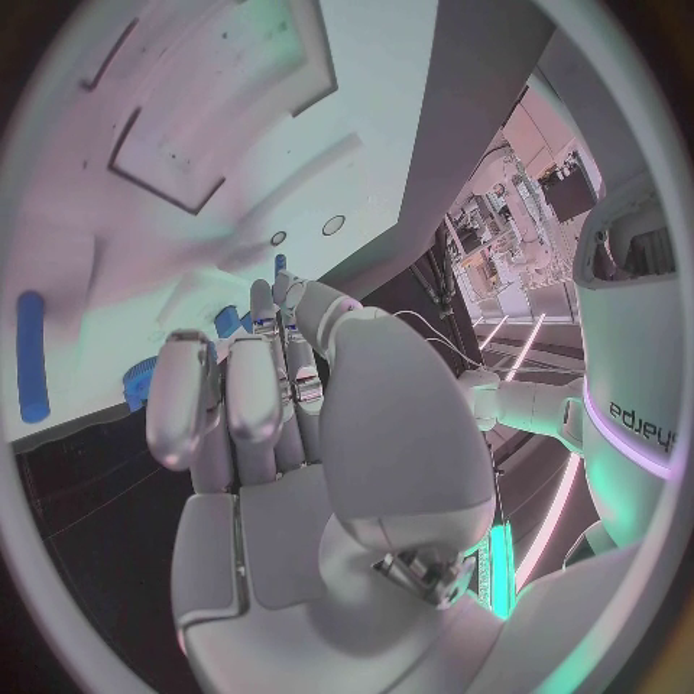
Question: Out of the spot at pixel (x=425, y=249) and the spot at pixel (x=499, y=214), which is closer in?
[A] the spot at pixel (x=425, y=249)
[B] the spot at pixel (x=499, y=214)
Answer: A

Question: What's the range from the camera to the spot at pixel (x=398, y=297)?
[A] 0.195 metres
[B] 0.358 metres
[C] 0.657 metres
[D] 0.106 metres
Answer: C

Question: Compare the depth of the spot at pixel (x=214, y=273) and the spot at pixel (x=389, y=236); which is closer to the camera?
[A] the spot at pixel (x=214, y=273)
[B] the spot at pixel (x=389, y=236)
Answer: A

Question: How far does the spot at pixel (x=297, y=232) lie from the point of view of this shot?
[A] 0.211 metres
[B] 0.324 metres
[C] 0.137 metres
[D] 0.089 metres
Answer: C

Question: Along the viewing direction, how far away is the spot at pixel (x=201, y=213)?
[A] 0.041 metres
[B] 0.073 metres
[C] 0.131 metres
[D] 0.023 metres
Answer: B

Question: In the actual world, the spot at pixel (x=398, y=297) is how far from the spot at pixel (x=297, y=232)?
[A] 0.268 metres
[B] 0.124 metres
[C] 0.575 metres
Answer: C

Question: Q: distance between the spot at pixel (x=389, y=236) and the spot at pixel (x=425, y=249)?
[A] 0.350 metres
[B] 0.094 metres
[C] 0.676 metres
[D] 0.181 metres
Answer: A

